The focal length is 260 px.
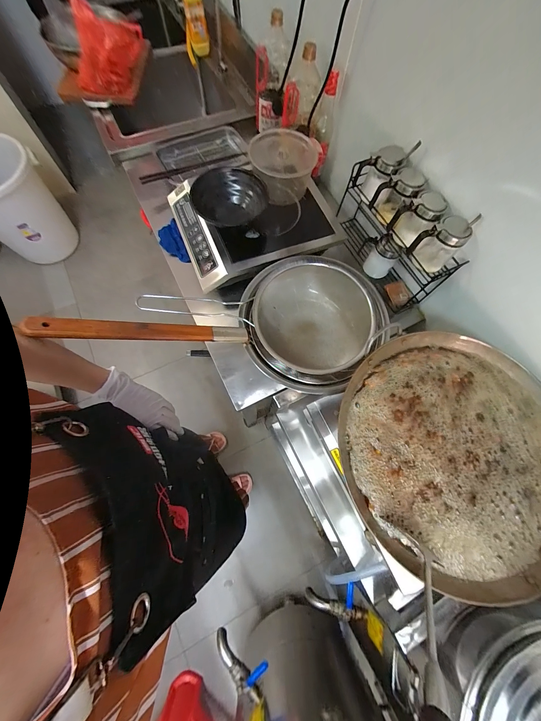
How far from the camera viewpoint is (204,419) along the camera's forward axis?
139.6 cm

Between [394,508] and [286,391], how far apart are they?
34.4 centimetres

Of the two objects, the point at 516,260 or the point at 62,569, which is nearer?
the point at 62,569

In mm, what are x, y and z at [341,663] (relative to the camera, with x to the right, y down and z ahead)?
(225, 954, 819)

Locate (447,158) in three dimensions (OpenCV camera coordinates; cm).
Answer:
(40.5, -46.4, 59.7)

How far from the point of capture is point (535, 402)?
53.8 centimetres

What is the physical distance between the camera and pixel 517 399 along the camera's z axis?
543 millimetres

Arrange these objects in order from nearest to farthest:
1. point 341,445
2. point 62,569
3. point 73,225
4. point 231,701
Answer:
point 62,569
point 341,445
point 231,701
point 73,225

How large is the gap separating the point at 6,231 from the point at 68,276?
32.5cm

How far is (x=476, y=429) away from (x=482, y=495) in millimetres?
121

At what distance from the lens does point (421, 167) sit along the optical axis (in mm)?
593

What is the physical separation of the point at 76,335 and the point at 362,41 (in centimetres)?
96.2

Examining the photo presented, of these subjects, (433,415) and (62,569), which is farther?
(433,415)

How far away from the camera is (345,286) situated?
685 millimetres

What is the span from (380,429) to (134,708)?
18.47 inches

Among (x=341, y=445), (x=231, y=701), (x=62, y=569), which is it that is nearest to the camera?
(x=62, y=569)

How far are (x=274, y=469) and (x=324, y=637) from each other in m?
0.597

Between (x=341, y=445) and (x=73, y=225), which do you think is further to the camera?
(x=73, y=225)

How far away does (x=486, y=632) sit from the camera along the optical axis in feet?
1.744

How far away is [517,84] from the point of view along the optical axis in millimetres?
542

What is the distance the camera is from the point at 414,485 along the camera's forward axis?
1.582 ft

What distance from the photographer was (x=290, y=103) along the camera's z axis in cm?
81.7

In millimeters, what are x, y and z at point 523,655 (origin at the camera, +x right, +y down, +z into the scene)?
(451, 526, 463)
